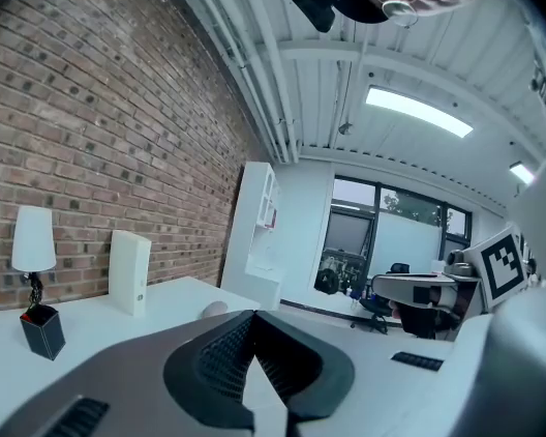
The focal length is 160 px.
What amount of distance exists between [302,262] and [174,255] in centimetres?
213.3

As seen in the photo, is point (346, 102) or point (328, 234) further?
point (328, 234)

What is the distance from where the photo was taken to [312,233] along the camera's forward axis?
2.667 meters

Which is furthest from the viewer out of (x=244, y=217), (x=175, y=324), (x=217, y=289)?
(x=244, y=217)

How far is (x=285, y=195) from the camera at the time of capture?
9.235ft

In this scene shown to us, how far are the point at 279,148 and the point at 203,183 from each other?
5.751ft

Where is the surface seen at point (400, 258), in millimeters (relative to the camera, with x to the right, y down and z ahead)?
(2544, 727, 2603)

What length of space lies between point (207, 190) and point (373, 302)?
2.734 metres

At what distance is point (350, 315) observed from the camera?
2337mm

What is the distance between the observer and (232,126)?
1343mm

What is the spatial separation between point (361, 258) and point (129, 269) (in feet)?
10.751

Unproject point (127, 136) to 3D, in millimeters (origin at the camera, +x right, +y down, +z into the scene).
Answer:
(-639, -393, 496)

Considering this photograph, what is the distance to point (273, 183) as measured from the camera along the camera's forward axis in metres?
1.997

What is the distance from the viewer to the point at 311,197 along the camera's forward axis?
2.769m

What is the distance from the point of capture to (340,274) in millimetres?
2764

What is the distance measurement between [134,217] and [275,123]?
1772mm

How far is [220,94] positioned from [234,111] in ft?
0.825

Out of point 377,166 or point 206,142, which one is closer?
point 206,142

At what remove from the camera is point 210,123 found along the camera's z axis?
1.044 metres

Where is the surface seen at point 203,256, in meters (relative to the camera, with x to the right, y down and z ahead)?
(-0.603, 0.324, 1.242)

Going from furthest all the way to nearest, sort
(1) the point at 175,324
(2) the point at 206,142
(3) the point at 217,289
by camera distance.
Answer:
1. (2) the point at 206,142
2. (3) the point at 217,289
3. (1) the point at 175,324

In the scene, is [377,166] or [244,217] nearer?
[244,217]

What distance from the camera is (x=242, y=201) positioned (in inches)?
62.19
